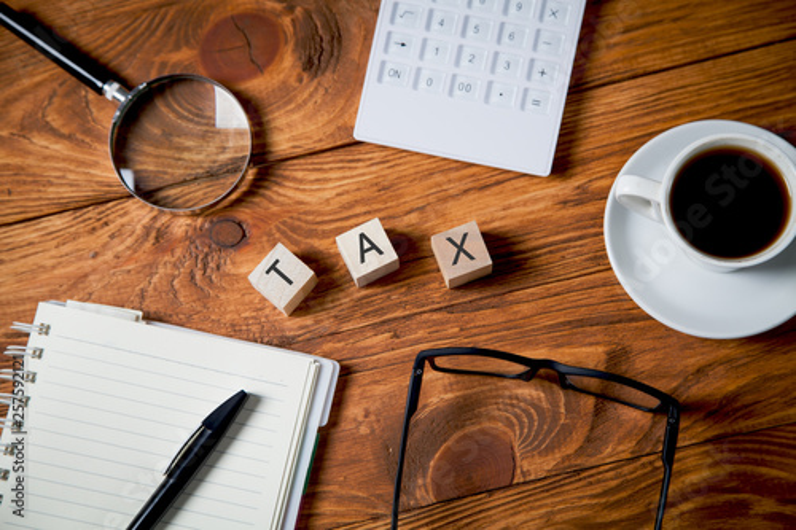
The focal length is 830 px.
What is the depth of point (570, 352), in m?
0.437
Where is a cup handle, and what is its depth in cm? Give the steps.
Location: (640, 196)
Edges: (616, 179), (663, 215)
Apparent size = sqrt((663 - 616)**2 + (215 - 179)**2) = 59 px
Physical size ~ 2.8 cm
Depth = focal length * physical size / apparent size = 830 * 2.8 / 59 = 39.4 cm
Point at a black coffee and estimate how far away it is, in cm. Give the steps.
Location: (729, 202)
Edges: (672, 191), (788, 214)
Apparent size = sqrt((788 - 672)**2 + (214 - 191)**2) = 118 px
Physical size ~ 5.8 cm
Depth = focal length * physical size / apparent size = 830 * 5.8 / 118 = 40.8 cm
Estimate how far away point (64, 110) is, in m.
0.475
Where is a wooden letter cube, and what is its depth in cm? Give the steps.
Location: (284, 279)
Edges: (263, 260), (303, 298)
Apparent size = sqrt((303 - 263)**2 + (298 - 260)**2) = 55 px
Physical size ~ 2.9 cm
Depth = focal length * physical size / apparent size = 830 * 2.9 / 55 = 43.8 cm
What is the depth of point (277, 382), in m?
0.436
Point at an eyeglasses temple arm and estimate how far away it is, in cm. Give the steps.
Location: (405, 433)
Edges: (392, 527), (419, 362)
Apparent size = sqrt((419 - 392)**2 + (527 - 362)**2) = 167 px
Physical size ~ 8.6 cm
Depth = focal length * physical size / apparent size = 830 * 8.6 / 167 = 42.7 cm
